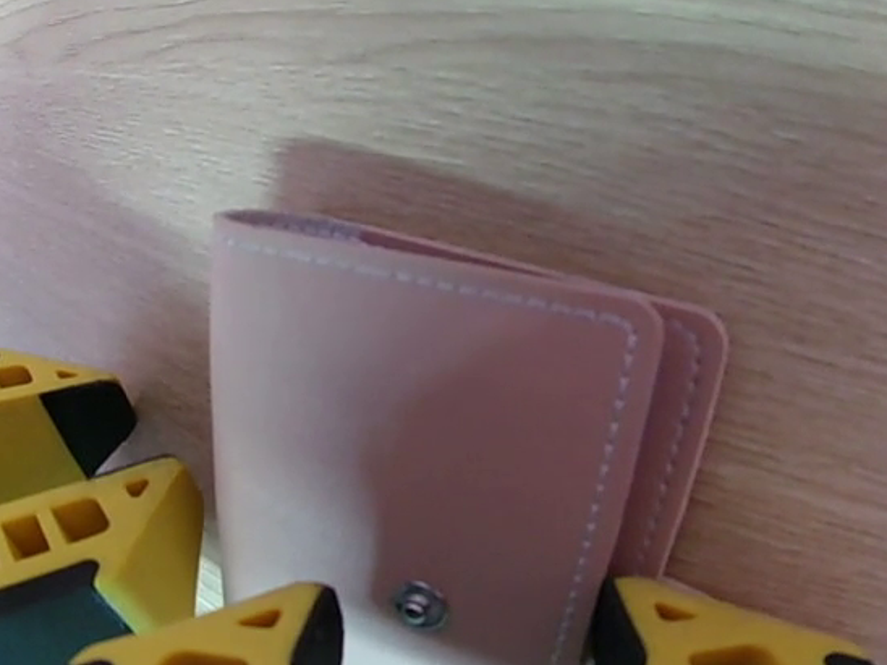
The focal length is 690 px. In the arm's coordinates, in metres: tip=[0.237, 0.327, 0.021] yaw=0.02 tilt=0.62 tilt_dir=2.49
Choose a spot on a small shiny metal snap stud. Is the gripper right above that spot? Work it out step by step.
Small shiny metal snap stud: pixel (421, 607)
Where the gripper would land: (478, 607)
Offset right in the image ≈ -0.008 m
Offset up in the image ≈ -0.002 m
Image right, in the arm's axes = (cos(yaw), sin(yaw)) = (cos(0.02), sin(0.02)) = (1.000, 0.020)
Image up, in the arm's axes = (-sin(yaw), cos(yaw)) = (-0.020, 1.000)
Move = offset right · image right + offset up · image up = -0.008 · (1.000, 0.020) + (-0.002) · (-0.020, 1.000) = (-0.008, -0.002) m
New position = tip + move = (0.237, 0.327) + (-0.008, -0.002) = (0.229, 0.325) m
Length of the move = √((-0.008)² + (-0.002)²) = 0.008 m
Lined up (within 0.02 m)? 0.008 < 0.02, so yes
